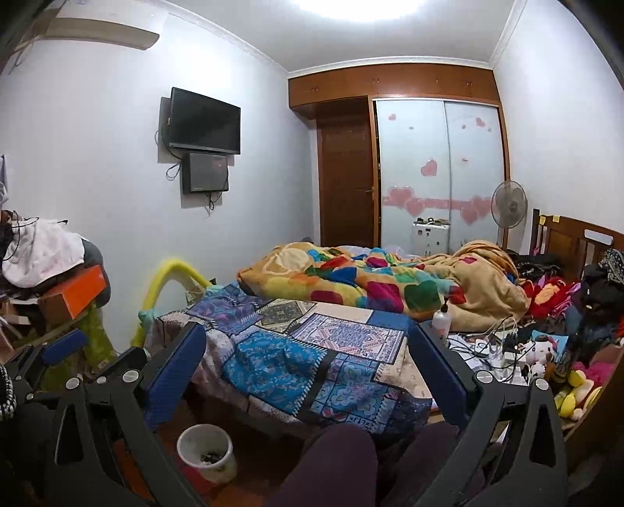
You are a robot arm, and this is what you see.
is the camera less than 3 ft away from point (x=430, y=137) -> no
Please tell me the depth of point (x=140, y=127) as seen from the camera. -> 3.4 ft or so.
Work out how far point (x=414, y=179) is from the camera's viewpoint. -> 7.3 ft.
Would you say point (x=348, y=139) lies more than 16 ft from where the camera is? -> no
camera to point (x=467, y=96) distance pls -> That's 5.5 ft.
